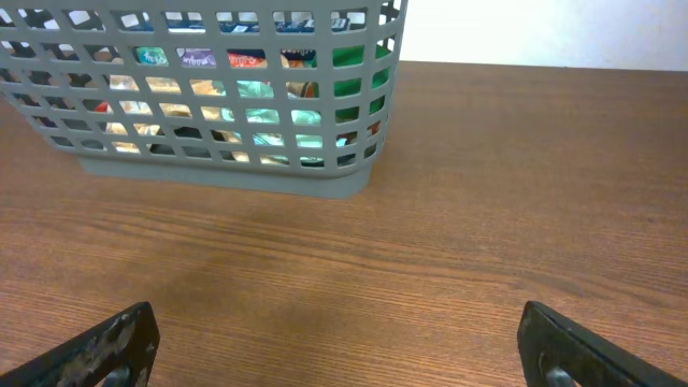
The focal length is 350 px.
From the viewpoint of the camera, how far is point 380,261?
0.282 m

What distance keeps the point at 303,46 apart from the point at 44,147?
1.321 ft

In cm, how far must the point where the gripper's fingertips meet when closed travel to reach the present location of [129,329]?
5.1

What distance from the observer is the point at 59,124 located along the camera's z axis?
0.311 metres

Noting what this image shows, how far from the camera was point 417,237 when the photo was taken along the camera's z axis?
300 mm

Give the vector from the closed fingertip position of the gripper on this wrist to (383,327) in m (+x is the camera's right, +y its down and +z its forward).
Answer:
(0.030, 0.059, 0.147)

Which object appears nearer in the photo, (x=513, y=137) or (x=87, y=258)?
(x=87, y=258)

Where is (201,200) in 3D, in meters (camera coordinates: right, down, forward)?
(-0.138, 0.008, 0.344)

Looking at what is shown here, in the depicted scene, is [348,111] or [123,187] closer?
[348,111]

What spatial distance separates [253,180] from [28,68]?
0.191 metres

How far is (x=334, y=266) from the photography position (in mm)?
281

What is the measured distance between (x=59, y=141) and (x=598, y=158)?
1.842 feet

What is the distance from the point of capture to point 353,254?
289mm

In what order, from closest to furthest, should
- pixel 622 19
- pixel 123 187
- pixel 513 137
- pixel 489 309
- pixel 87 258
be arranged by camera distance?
pixel 489 309 < pixel 87 258 < pixel 123 187 < pixel 513 137 < pixel 622 19

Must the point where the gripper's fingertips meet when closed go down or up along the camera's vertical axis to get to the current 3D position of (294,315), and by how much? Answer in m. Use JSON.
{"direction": "down", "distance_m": 0.054}

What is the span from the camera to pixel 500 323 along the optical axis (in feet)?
0.789

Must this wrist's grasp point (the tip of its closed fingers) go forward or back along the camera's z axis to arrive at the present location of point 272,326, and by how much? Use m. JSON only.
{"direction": "forward", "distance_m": 0.150}

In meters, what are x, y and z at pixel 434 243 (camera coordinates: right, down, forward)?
(0.079, 0.043, 0.295)

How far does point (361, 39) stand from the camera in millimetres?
216

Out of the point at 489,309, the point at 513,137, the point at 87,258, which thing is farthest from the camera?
the point at 513,137

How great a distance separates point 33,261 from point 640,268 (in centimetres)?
49.6

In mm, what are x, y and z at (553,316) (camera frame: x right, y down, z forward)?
(48, 28, 78)

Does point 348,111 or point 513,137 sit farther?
point 513,137

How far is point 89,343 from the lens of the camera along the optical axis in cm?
6.9

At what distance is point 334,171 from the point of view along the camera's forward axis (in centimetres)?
30.3

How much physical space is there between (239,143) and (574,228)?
298mm
